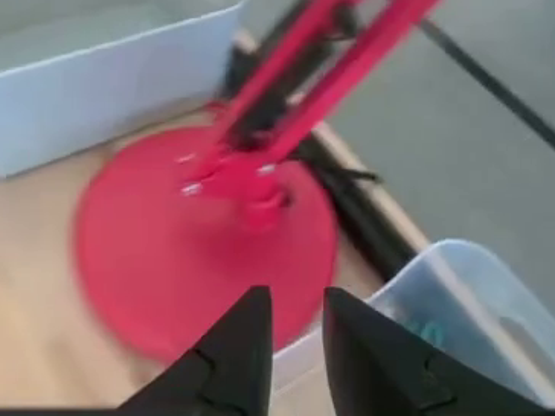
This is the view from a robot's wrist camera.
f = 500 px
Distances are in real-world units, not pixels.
What's the distance between the point at (397, 121) and the point at (316, 84)?
160.2 centimeters
Report the depth value at the point at (298, 258).
27.3 centimeters
Based on this photo, what's the distance between the point at (484, 345) and the point at (546, 325)?
3.1 centimeters
Find the distance between the point at (546, 357) and the point at (52, 176).
28.4 centimeters
Would you say the point at (484, 345) sits under 13 centimeters away from the camera? (yes/no)
no
